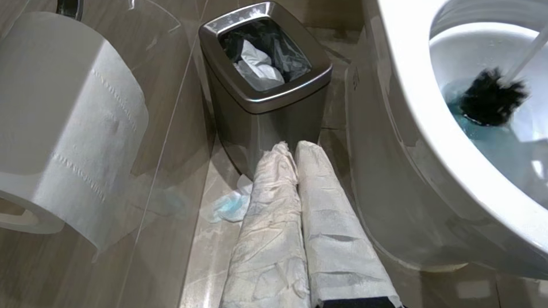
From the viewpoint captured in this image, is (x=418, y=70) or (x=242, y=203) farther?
(x=242, y=203)

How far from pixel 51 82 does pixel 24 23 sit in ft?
0.145

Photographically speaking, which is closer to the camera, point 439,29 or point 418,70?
point 418,70

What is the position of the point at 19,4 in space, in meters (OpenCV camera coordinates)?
(-0.186, -0.110, 0.270)

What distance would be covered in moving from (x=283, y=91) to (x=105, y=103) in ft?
1.376

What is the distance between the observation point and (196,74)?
0.728 m

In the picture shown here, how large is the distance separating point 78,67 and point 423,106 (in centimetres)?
36.5

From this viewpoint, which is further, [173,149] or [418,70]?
[173,149]

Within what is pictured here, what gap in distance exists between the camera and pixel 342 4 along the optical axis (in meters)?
1.053

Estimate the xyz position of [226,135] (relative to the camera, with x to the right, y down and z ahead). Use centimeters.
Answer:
(-10.1, -3.7, 78.7)

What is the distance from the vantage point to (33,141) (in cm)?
17.8

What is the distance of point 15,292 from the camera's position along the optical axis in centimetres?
28.8

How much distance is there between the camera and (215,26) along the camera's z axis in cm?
69.0

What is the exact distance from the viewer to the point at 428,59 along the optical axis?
0.481 meters

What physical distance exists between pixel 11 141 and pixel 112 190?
0.215 ft

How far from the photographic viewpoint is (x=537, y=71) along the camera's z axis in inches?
24.33

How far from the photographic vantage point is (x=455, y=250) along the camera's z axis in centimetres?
49.5

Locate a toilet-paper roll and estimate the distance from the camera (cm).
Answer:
(32, 121), 18.1 cm
